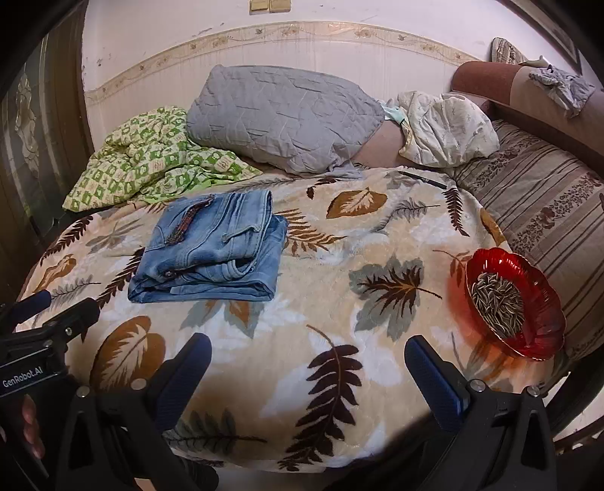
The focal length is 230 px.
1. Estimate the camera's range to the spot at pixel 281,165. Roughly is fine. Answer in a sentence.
Measured from the camera, the spot at pixel 281,165 is 57 cm away.
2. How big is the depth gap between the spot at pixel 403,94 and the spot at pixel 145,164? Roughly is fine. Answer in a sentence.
Seen from the camera, the spot at pixel 403,94 lies further off than the spot at pixel 145,164 by about 17 cm.
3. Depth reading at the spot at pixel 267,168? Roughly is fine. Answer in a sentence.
The photo places the spot at pixel 267,168 at a depth of 65 cm.
